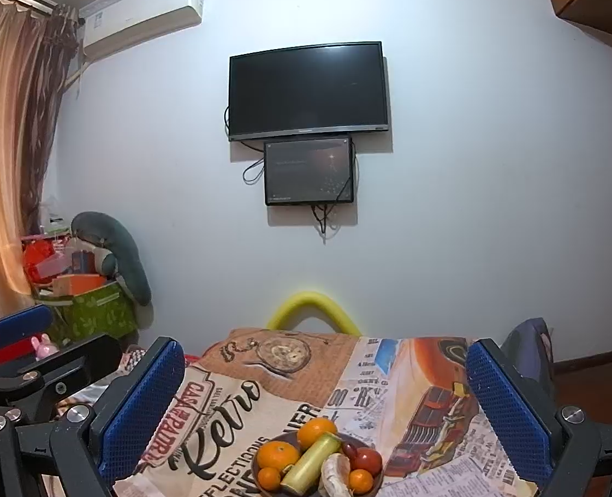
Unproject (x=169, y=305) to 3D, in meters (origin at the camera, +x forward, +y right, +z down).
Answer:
(1.724, -0.748, 0.308)

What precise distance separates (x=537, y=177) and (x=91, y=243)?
90.90 inches

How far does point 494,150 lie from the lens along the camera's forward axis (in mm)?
1354

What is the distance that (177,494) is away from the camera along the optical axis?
37.0cm

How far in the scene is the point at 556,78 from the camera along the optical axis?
122.7 cm

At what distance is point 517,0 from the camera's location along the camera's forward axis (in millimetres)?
1185

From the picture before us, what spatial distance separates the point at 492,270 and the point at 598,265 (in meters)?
0.706

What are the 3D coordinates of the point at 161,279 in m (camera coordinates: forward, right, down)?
(1.709, -0.782, 0.167)

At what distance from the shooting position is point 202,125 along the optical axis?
5.159ft

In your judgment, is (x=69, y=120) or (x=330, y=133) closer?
(x=330, y=133)

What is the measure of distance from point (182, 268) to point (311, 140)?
0.920m

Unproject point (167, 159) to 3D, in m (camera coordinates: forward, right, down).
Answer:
(1.624, -0.730, -0.464)

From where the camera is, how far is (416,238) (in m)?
1.474

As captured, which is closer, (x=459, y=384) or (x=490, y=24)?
(x=459, y=384)

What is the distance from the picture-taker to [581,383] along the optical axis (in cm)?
127.7

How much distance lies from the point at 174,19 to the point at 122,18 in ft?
1.201

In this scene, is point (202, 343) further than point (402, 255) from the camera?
Yes

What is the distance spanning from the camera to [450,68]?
52.57 inches

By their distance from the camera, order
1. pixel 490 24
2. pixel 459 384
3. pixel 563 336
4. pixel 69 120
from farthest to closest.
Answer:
pixel 69 120, pixel 563 336, pixel 490 24, pixel 459 384

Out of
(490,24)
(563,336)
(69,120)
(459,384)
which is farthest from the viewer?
(69,120)

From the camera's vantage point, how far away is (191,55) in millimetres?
1536

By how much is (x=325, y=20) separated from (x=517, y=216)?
1342 millimetres

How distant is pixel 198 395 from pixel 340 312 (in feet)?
3.319
